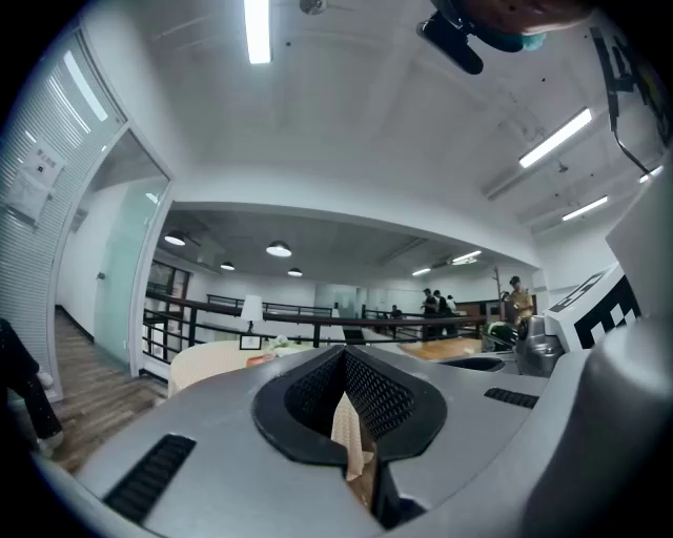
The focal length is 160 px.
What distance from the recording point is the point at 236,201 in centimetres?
150.7

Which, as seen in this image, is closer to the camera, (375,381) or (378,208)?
(375,381)

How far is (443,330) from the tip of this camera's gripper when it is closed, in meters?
4.000

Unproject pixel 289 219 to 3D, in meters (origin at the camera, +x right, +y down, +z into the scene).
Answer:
(-1.275, -1.192, 3.728)

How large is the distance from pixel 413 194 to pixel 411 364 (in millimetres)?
2387

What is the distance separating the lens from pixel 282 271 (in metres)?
5.538

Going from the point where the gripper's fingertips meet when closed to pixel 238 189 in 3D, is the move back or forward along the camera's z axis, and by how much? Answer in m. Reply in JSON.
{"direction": "forward", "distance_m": 1.436}

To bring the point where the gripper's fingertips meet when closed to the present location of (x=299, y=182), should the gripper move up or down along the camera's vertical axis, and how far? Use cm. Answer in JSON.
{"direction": "up", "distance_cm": 105.2}

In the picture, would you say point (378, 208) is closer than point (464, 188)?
Yes

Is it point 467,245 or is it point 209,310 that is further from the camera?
point 467,245

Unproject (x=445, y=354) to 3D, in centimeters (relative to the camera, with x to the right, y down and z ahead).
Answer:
(83.3, 70.4, 104.4)

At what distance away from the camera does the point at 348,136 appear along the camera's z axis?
196.2 centimetres

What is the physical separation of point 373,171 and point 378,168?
10.2 centimetres

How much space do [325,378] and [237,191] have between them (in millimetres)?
2101

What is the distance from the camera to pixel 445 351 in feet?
3.714

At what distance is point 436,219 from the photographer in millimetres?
1982

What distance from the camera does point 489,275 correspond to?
4173mm

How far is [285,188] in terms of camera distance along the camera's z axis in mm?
1653

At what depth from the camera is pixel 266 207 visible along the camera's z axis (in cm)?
161.9

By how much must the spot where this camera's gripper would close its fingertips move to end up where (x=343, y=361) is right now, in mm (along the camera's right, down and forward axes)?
(-7, 12, -11)

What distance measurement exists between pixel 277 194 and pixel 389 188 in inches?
55.30

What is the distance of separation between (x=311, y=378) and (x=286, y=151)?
8.020ft

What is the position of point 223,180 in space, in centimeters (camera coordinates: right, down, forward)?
(-144.6, -107.0, 153.9)

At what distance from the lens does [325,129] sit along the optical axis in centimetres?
190.7

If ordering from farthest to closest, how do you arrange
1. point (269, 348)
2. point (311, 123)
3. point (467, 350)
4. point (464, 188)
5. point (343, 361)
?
point (464, 188) → point (311, 123) → point (467, 350) → point (269, 348) → point (343, 361)

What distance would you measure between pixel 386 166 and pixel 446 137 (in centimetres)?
108.9

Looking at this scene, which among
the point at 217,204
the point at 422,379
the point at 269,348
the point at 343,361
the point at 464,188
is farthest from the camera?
the point at 464,188
